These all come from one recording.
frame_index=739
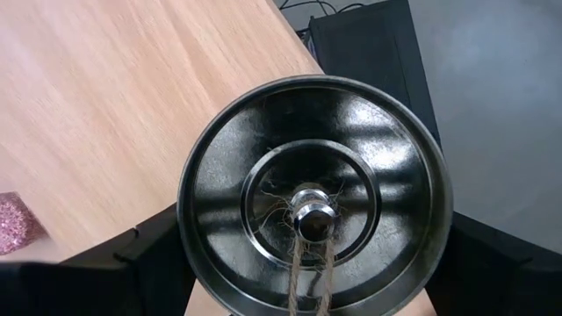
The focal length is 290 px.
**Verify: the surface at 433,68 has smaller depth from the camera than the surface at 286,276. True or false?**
False.

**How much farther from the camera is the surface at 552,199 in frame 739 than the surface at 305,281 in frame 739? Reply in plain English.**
Approximately 108.4 cm.

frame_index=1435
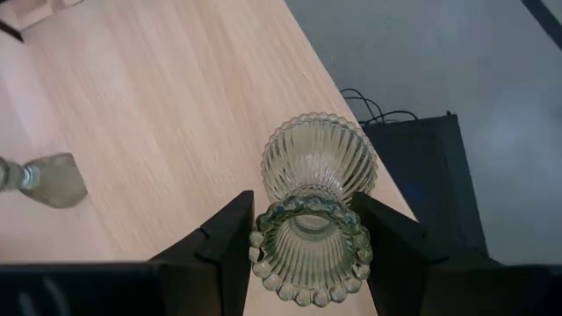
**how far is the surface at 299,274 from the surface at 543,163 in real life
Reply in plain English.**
Roughly 148.5 cm.

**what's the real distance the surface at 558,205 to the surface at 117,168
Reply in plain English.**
I get 152.9 cm.

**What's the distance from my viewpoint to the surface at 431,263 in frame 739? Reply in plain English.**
Roughly 7.6 cm from the viewpoint.

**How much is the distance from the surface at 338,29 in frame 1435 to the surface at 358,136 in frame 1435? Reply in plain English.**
Best guess: 128.5 cm.

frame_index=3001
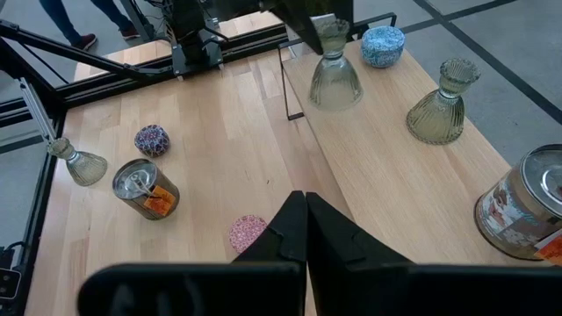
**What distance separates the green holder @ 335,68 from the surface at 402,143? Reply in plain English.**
13.3 cm

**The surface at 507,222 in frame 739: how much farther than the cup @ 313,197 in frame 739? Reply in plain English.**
It's 109.7 cm farther away.

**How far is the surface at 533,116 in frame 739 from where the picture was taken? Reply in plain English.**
It's about 114.2 cm away.

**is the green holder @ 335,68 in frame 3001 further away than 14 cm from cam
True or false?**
True.

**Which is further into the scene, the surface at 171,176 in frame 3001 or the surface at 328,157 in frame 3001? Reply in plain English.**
The surface at 171,176 in frame 3001 is the more distant one.

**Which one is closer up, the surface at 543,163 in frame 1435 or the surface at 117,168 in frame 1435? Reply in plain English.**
I'd say the surface at 117,168 in frame 1435.

